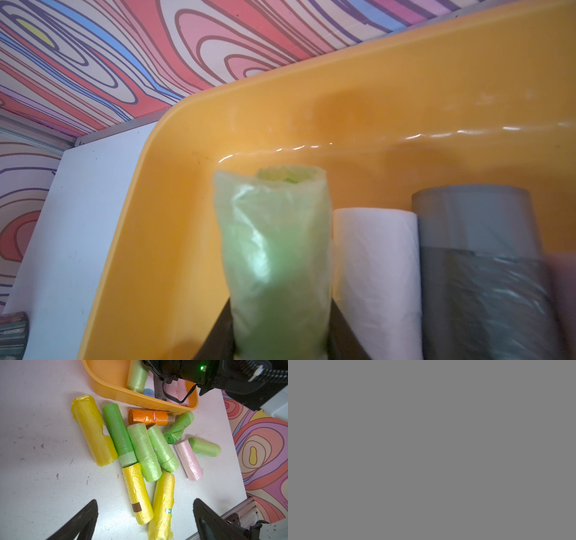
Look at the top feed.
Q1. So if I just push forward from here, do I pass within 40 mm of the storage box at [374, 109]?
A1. no

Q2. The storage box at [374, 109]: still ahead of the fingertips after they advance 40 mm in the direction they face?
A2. yes

